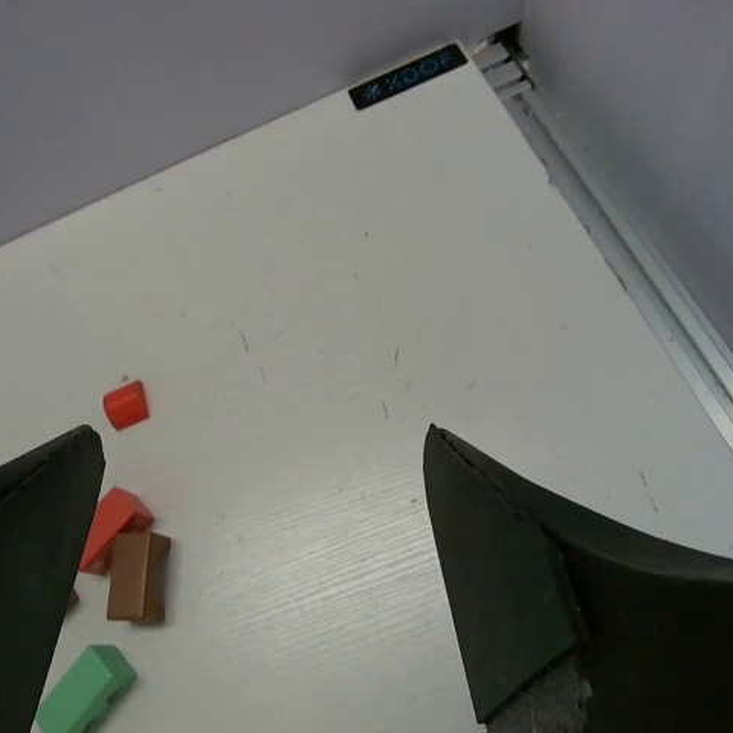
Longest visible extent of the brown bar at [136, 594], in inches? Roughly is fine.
2 in
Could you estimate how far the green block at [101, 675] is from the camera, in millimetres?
393 mm
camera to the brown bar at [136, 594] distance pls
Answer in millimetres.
408 mm
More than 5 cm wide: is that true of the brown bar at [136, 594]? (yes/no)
No
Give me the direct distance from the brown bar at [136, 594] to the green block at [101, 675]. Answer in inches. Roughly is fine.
2 in
